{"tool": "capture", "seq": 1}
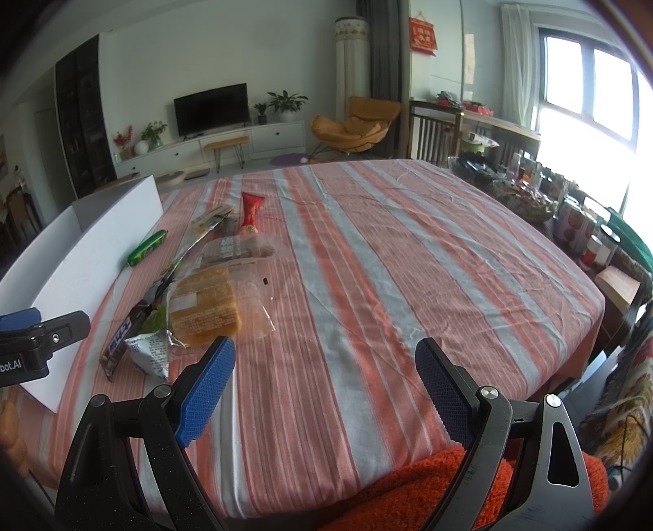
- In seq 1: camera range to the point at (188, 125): 233 cm
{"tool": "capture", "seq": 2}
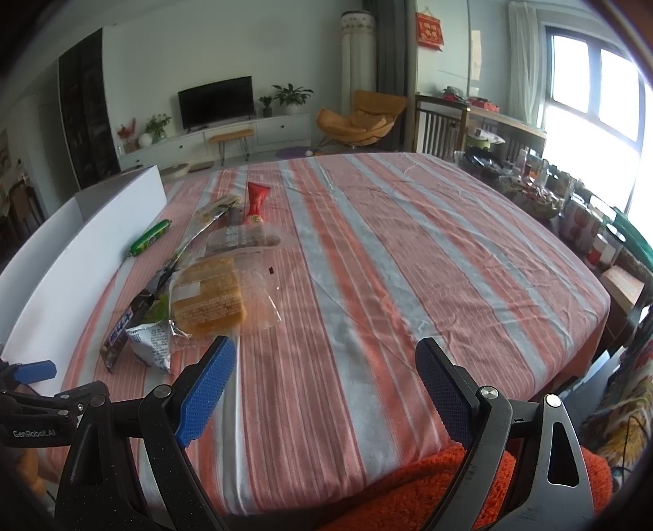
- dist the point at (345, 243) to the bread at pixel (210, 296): 20 cm
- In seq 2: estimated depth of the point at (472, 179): 60 cm
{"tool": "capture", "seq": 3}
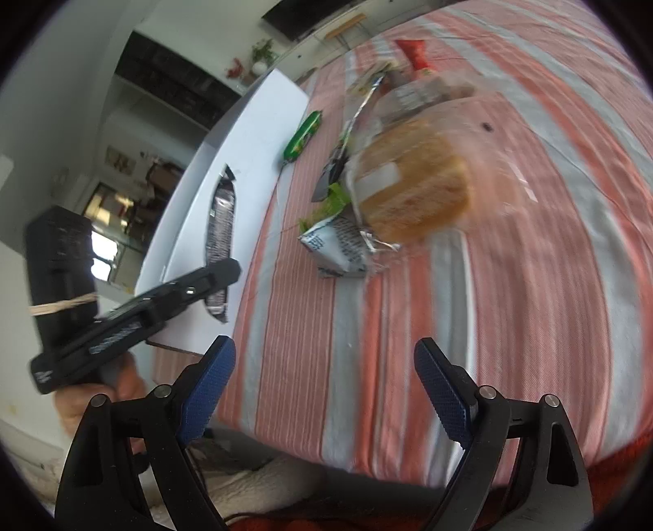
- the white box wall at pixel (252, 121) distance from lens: 33 cm
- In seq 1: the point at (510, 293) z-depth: 28 cm
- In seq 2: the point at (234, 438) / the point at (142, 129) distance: 348 cm
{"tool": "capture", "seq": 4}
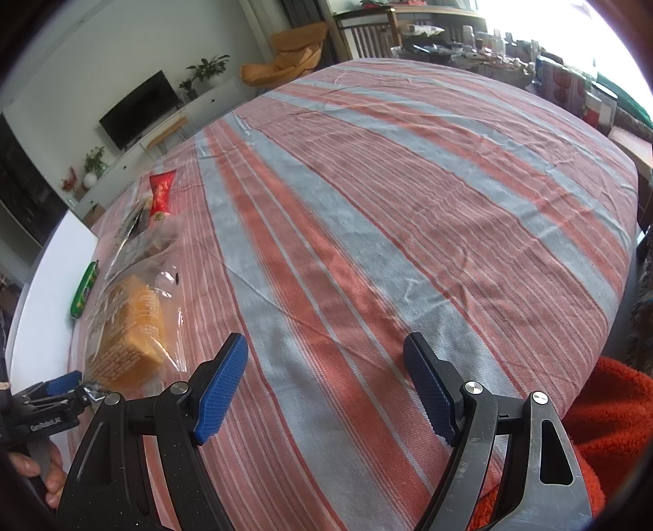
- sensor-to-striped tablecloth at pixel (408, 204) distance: 17 cm
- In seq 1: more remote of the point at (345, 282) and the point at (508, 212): The point at (508, 212)
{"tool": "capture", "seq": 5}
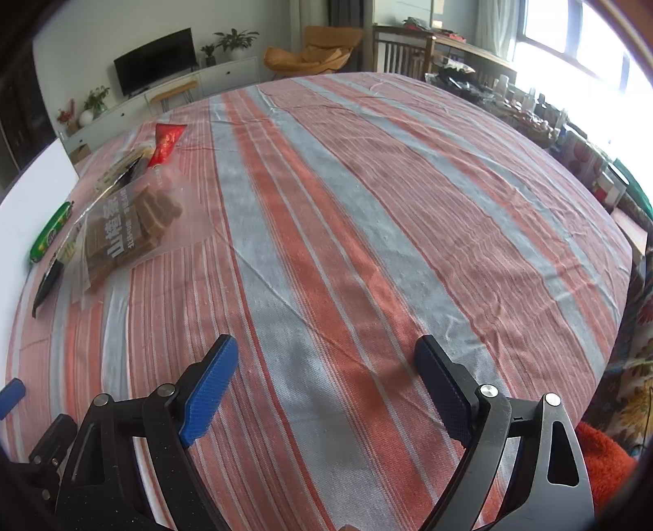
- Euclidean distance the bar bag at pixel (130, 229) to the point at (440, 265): 22 cm
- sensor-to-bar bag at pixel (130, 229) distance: 14 cm
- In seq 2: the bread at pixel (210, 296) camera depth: 21 cm
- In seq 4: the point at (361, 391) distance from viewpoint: 11 cm
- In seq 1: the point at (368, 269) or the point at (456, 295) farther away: The point at (368, 269)
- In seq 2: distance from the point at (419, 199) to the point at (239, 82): 287 cm
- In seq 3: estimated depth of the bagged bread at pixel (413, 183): 12 cm
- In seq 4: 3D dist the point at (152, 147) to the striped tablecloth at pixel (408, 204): 291 cm
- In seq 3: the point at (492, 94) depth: 15 cm
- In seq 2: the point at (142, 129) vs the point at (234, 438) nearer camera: The point at (234, 438)
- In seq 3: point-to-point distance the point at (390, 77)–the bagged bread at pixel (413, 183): 22 cm
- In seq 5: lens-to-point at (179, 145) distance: 27 cm
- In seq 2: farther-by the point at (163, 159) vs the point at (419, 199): 188 cm
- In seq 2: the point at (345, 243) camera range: 35 cm
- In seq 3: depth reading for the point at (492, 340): 11 cm
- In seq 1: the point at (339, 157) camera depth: 242 cm
